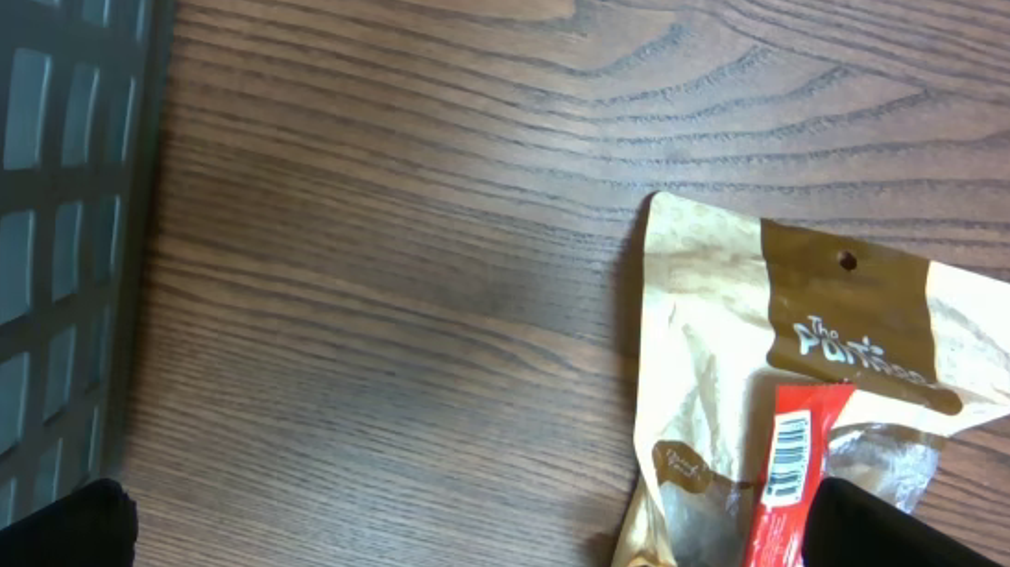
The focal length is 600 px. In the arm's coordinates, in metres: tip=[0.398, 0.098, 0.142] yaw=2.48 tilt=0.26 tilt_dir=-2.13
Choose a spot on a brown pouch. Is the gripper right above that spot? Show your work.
Brown pouch: at (783, 303)
Going straight down, the gripper lands at: (465, 313)
Gap right in the picture ≈ 0.113 m
Gap up in the picture ≈ 0.012 m
Picture right, in the arm's axes = (cos(yaw), sin(yaw)) = (cos(2.48), sin(2.48)) = (-0.789, 0.614)
Picture up, in the arm's axes = (-sin(yaw), cos(yaw)) = (-0.614, -0.789)
Move = gap right * picture right + gap up * picture up = 0.113 * (-0.789, 0.614) + 0.012 * (-0.614, -0.789) = (-0.097, 0.060) m
Target = tip + move = (0.398, 0.098) + (-0.097, 0.060) = (0.301, 0.158) m
Distance to move = sqrt((-0.097)^2 + 0.060^2) = 0.114 m
Lined up (within 0.02 m)? 0.114 >= 0.02, so no
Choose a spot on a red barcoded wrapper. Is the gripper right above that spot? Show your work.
Red barcoded wrapper: at (809, 405)
Going straight down, the gripper lands at: (465, 313)
Gap right in the picture ≈ 0.116 m
Gap up in the picture ≈ -0.019 m
Picture right, in the arm's axes = (cos(yaw), sin(yaw)) = (cos(2.48), sin(2.48)) = (-0.789, 0.614)
Picture up, in the arm's axes = (-sin(yaw), cos(yaw)) = (-0.614, -0.789)
Move = gap right * picture right + gap up * picture up = 0.116 * (-0.789, 0.614) + (-0.019) * (-0.614, -0.789) = (-0.080, 0.086) m
Target = tip + move = (0.398, 0.098) + (-0.080, 0.086) = (0.318, 0.184) m
Distance to move = sqrt((-0.080)^2 + 0.086^2) = 0.117 m
Lined up (within 0.02 m)? 0.117 >= 0.02, so no
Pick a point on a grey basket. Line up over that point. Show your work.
Grey basket: at (17, 58)
Going straight down, the gripper lands at: (465, 313)
Gap right in the picture ≈ -0.106 m
Gap up in the picture ≈ 0.079 m
Picture right, in the arm's axes = (cos(yaw), sin(yaw)) = (cos(2.48), sin(2.48)) = (-0.789, 0.614)
Picture up, in the arm's axes = (-sin(yaw), cos(yaw)) = (-0.614, -0.789)
Move = gap right * picture right + gap up * picture up = -0.106 * (-0.789, 0.614) + 0.079 * (-0.614, -0.789) = (0.035, -0.127) m
Target = tip + move = (0.398, 0.098) + (0.035, -0.127) = (0.433, -0.029) m
Distance to move = sqrt(0.035^2 + (-0.127)^2) = 0.132 m
Lined up before the move (within 0.02 m)? 0.132 >= 0.02, so no
